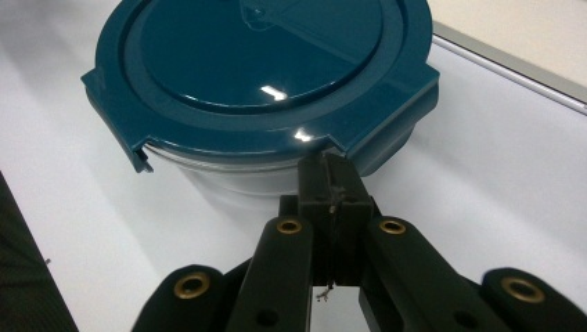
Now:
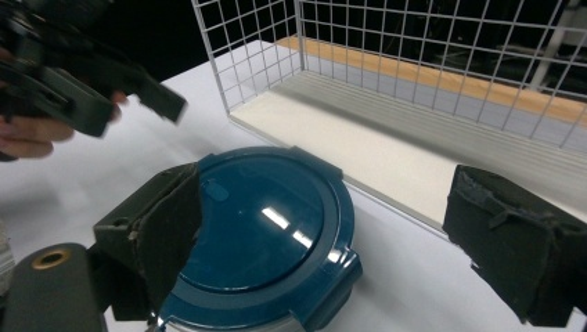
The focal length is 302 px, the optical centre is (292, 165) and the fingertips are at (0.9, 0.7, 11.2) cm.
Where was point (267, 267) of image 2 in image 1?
[298, 81]
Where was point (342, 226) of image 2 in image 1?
[412, 36]
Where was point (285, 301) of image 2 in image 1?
[325, 124]
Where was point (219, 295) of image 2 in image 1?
[225, 115]
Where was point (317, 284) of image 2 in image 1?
[374, 105]
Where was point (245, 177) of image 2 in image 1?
out of view
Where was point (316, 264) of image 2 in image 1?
[373, 80]
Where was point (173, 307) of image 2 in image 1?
[157, 128]
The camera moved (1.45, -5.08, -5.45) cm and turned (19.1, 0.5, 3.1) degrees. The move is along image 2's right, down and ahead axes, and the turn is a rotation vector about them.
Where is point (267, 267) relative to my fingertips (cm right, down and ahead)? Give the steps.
Match in image 1: (298, 81)
Lens distortion: small
Without the rotation = (298, 81) rotated by (-19.1, -0.5, -3.1) degrees = (293, 184)
Shift in y = 184 - 267 = -83 px
Pixels from centre = 184 - 165 = 19 px
Depth = (focal length · move down - pixels from centre · move ahead) / shift = (302 · (-5.08) - 19 · (-5.45)) / (-83) = (-1534.16 - (-103.55)) / (-83) = -1430.61 / (-83) = 17.2 cm
Right of the camera = (x - centre x) · depth / focal length = (267 - 292) · 17.2 / 302 = -1.4 cm
Down from the camera = (y - centre y) · depth / focal length = (267 - 165) · 17.2 / 302 = 5.8 cm
From the fingertips = (right, down, depth) - fingertips = (-1.4, 5.8, 17.2) - (0.9, 0.7, 11.2) = (-2.3, 5.1, 6.0) cm
Between the fingers? no
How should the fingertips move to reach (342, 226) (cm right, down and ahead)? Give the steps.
Match in image 1: (412, 36)
Lens distortion: small
Without the rotation = (412, 36) rotated by (-19.1, -0.5, -3.1) degrees = (395, 138)
Shift in y = 138 - 226 = -88 px
Pixels from centre = 138 - 165 = -27 px
Depth = (focal length · move down - pixels from centre · move ahead) / shift = (302 · (-5.08) - (-27) · (-5.45)) / (-88) = (-1534.16 - 147.15) / (-88) = -1681.31 / (-88) = 19.1 cm
Right of the camera = (x - centre x) · depth / focal length = (342 - 292) · 19.1 / 302 = 3.2 cm
Down from the camera = (y - centre y) · depth / focal length = (226 - 165) · 19.1 / 302 = 3.9 cm
From the fingertips = (right, down, depth) - fingertips = (3.2, 3.9, 19.1) - (0.9, 0.7, 11.2) = (2.3, 3.2, 7.9) cm
Between the fingers? no
